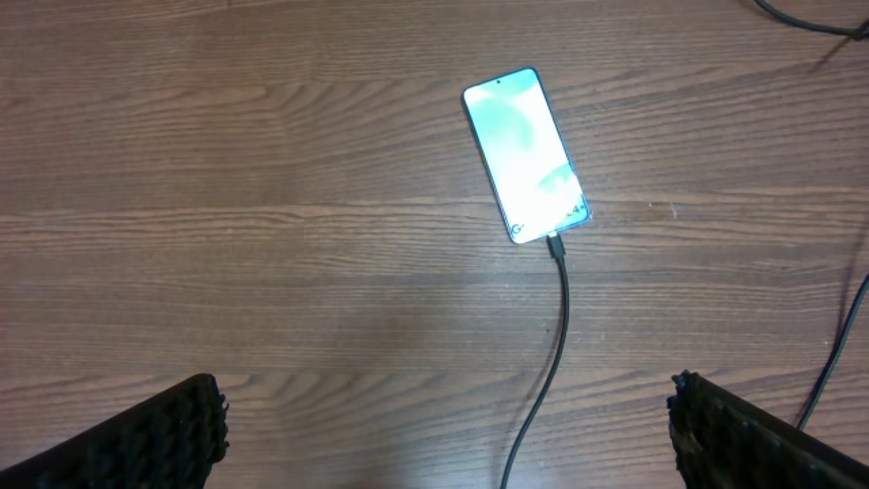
true width of the phone at 530,165 (cm): 7.4
length of the phone at 530,165 (cm): 15.7
the phone at 530,165 z-depth (cm): 41.0
